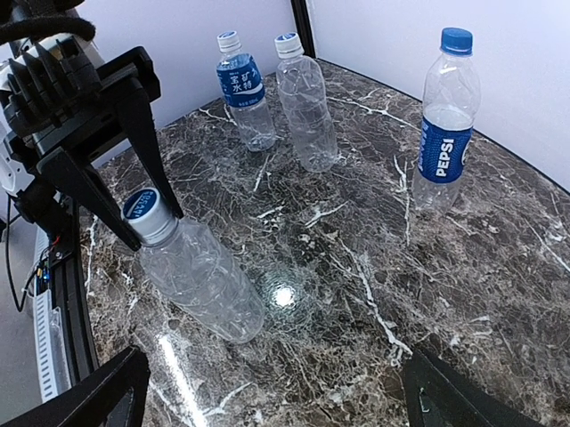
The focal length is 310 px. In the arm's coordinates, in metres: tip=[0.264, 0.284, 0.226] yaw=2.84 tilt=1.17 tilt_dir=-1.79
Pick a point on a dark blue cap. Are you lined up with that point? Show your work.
Dark blue cap: pixel (455, 39)
Going straight down, the gripper lands at: (321, 410)
Error right in the image ≈ 0.164 m
Error up in the image ≈ 0.229 m
Image right, in the arm's axes = (cos(yaw), sin(yaw)) = (cos(2.84), sin(2.84)) = (-0.955, 0.297)
Image up, in the arm's axes = (-sin(yaw), cos(yaw)) = (-0.297, -0.955)
Move = error right · image right + error up · image up = 0.164 · (-0.955, 0.297) + 0.229 · (-0.297, -0.955) = (-0.225, -0.170) m
Goal = tip + move = (0.264, 0.284) + (-0.225, -0.170) = (0.039, 0.114) m
Length of the move = √((-0.225)² + (-0.170)²) = 0.282 m
Lined up (within 0.02 m)? 0.282 ≥ 0.02, so no
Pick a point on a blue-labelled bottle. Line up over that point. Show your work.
Blue-labelled bottle: pixel (242, 89)
Going straight down, the gripper lands at: (321, 410)
Error right in the image ≈ -0.069 m
Error up in the image ≈ 0.404 m
Image right, in the arm's axes = (cos(yaw), sin(yaw)) = (cos(2.84), sin(2.84)) = (-0.955, 0.297)
Image up, in the arm's axes = (-sin(yaw), cos(yaw)) = (-0.297, -0.955)
Move = error right · image right + error up · image up = -0.069 · (-0.955, 0.297) + 0.404 · (-0.297, -0.955) = (-0.054, -0.406) m
Goal = tip + move = (0.264, 0.284) + (-0.054, -0.406) = (0.210, -0.122) m
Length of the move = √((-0.054)² + (-0.406)²) = 0.410 m
Already lined up (within 0.02 m)? 0.410 ≥ 0.02, so no
